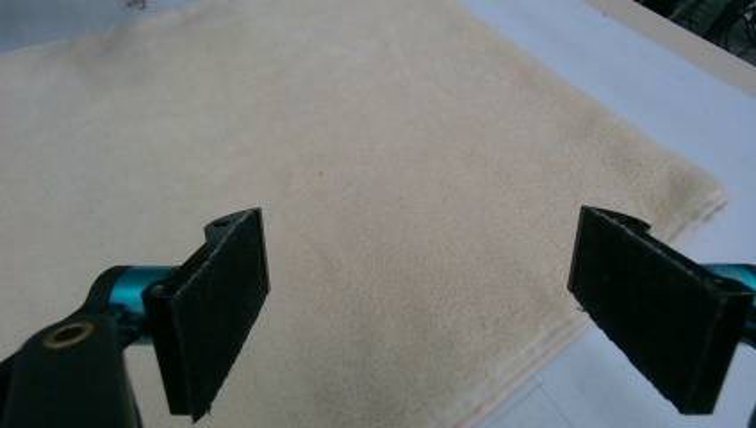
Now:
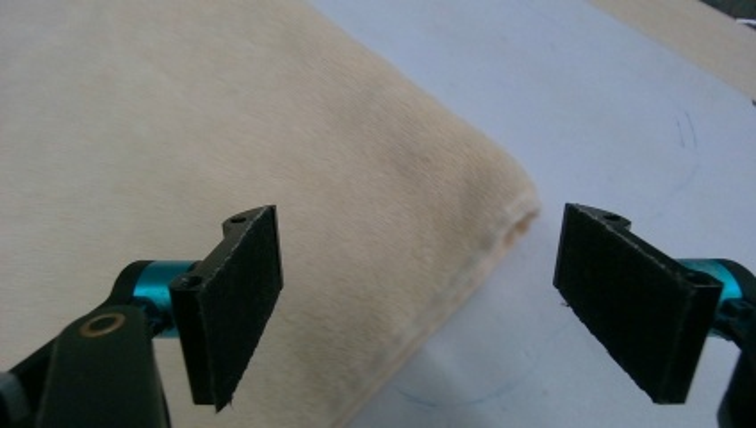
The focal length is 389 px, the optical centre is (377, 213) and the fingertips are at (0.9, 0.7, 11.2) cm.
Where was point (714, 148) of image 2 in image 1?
out of view
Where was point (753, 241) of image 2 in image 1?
out of view
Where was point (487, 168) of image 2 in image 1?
[686, 173]
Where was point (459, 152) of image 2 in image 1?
[664, 161]
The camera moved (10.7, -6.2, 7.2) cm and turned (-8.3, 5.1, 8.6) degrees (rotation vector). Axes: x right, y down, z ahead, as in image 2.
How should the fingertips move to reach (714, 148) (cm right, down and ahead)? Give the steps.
In image 1: out of view, so can't triangulate
Depth by eye ≈ 16.8 cm
Right of the camera = (x - centre x) · depth / focal length = (714 - 377) · 16.8 / 389 = 14.6 cm
Down from the camera = (y - centre y) · depth / focal length = (148 - 213) · 16.8 / 389 = -2.8 cm
From the fingertips = (right, down, depth) - fingertips = (14.6, -2.8, 16.8) - (0.9, 0.7, 11.2) = (13.7, -3.5, 5.6) cm
Would closing now pinch that exact spot? no
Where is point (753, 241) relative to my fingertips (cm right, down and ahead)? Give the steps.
In image 1: out of view, so can't triangulate
Depth by eye ≈ 15.0 cm
Right of the camera = (x - centre x) · depth / focal length = (753 - 377) · 15.0 / 389 = 14.5 cm
Down from the camera = (y - centre y) · depth / focal length = (241 - 213) · 15.0 / 389 = 1.1 cm
From the fingertips = (right, down, depth) - fingertips = (14.5, 1.1, 15.0) - (0.9, 0.7, 11.2) = (13.6, 0.4, 3.8) cm
Would closing now pinch that exact spot? no
